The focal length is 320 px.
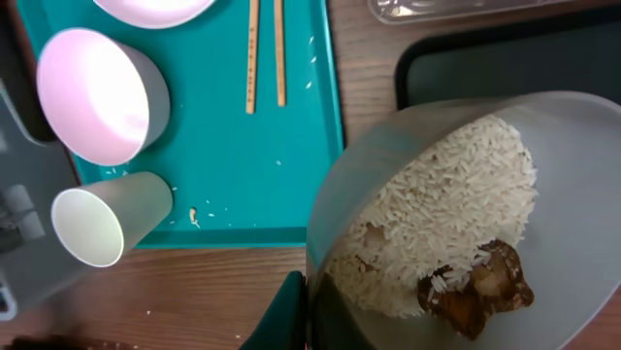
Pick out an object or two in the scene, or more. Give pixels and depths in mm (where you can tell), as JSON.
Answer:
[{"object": "bowl", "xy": [389, 185]}, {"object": "teal tray", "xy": [251, 185], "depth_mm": 318}]

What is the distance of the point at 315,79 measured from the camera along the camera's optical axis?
27.1 cm

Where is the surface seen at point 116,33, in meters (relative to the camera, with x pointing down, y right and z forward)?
(-0.137, -0.187, 0.305)

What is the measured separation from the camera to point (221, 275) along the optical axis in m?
0.37

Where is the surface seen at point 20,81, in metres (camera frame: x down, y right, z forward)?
(-0.100, -0.311, 0.338)

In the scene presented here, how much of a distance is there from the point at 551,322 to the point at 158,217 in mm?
320

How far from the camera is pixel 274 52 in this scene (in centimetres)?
27.3

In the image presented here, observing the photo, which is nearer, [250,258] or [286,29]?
[286,29]

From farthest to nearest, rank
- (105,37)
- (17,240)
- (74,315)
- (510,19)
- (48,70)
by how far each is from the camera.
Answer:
(74,315)
(17,240)
(48,70)
(105,37)
(510,19)

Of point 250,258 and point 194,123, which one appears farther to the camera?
point 250,258

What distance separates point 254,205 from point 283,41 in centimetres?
16.0

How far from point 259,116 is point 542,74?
22.9 cm

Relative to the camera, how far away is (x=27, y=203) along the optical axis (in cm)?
33.1

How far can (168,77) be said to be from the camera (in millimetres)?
305

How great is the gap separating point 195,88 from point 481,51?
24.8cm

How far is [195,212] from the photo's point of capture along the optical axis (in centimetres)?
34.7

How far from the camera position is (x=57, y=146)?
0.36m

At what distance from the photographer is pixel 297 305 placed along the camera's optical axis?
2.81 inches
